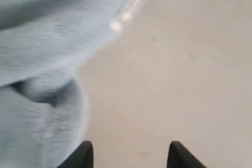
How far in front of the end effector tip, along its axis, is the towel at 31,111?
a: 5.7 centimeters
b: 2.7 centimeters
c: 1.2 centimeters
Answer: a: 5.7 centimeters
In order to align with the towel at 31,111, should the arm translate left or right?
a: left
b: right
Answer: a: left
